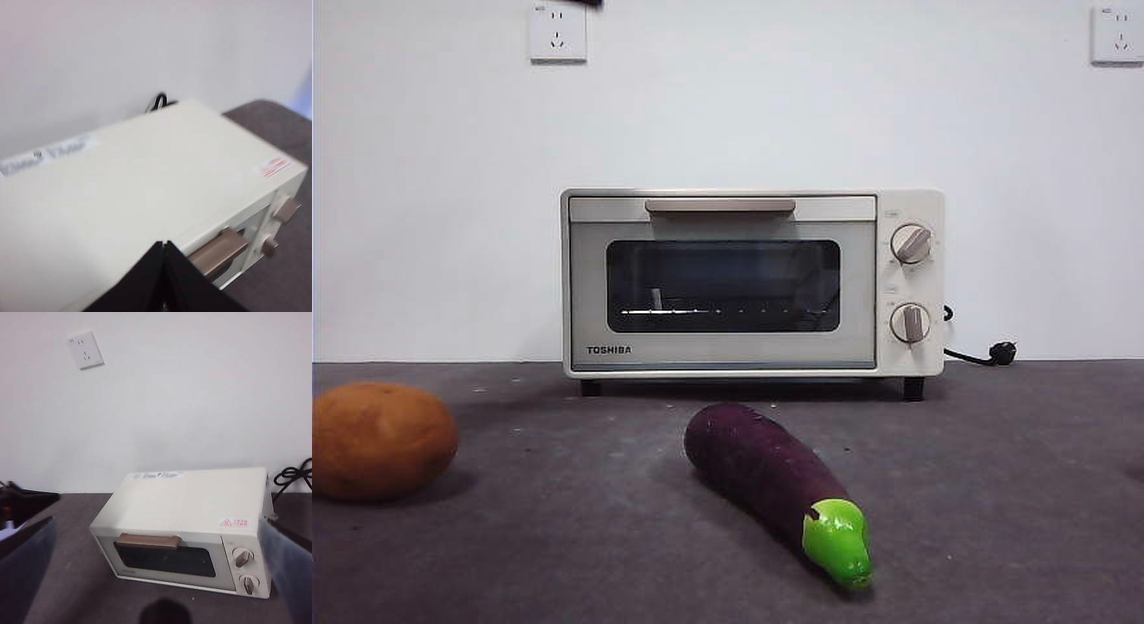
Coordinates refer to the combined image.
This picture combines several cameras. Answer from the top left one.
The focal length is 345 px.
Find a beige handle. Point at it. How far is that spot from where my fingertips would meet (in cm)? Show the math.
Where the fingertips would meet: at (166, 266), depth ≈ 12.3 cm
Beige handle: at (218, 255), depth ≈ 32.4 cm
Forward = object depth - fingertip depth = 32.4 - 12.3 = 20.1 cm
Right of the fingertips ≈ 5.0 cm
Down from the fingertips ≈ 3.9 cm
Distance = √(forward² + right² + down²) = √(20.1² + 5.0² + 3.9²) = 21.1 cm
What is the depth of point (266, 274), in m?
0.550
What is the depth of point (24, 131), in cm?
58.2
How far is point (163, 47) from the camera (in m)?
0.676
